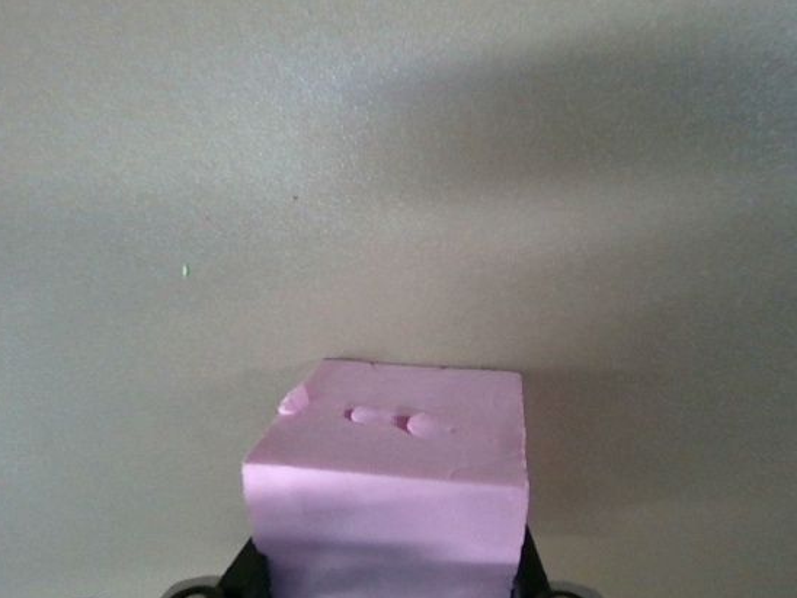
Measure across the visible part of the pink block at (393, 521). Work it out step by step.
Actual span ~ 6.2 cm
Endpoints: (249, 511), (523, 530)
Span in the image = sqrt((523 - 249)**2 + (530 - 511)**2) = 275 px
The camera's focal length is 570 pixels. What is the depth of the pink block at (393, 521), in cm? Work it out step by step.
Distance = focal length * actual span / span in the image = 570 * 6.2 / 275 = 12.9 cm
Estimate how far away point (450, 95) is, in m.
0.146
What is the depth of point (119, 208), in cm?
16.8
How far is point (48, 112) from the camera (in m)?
0.160
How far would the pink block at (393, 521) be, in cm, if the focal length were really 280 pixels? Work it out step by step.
Distance = focal length * actual span / span in the image = 280 * 6.2 / 275 = 6.3 cm
